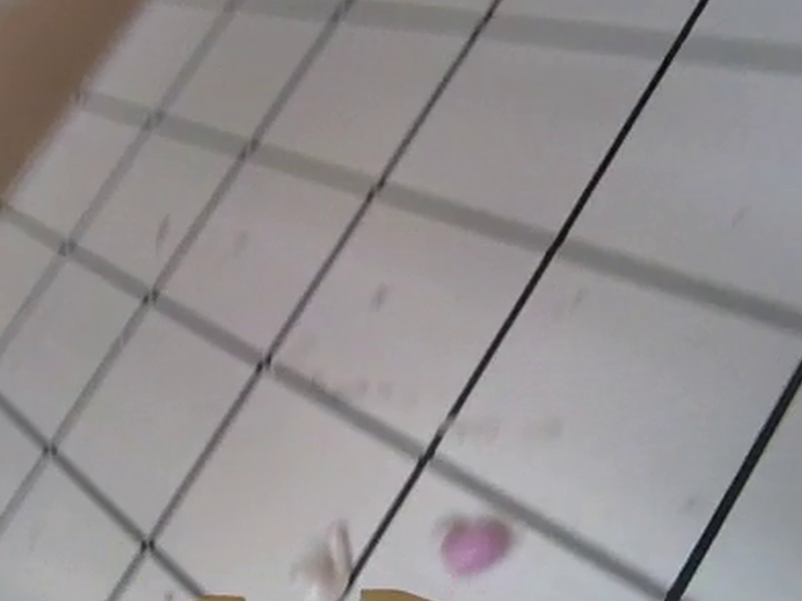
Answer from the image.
### If I exchange the positions of the white earbud at [329, 558] and the pale purple earbud at [474, 544], which way does the pale purple earbud at [474, 544] travel in this photo, right or left?
left

### If a reach ended at the white earbud at [329, 558] instead of the pale purple earbud at [474, 544], which way must the arm go to fix it, right or left?
right

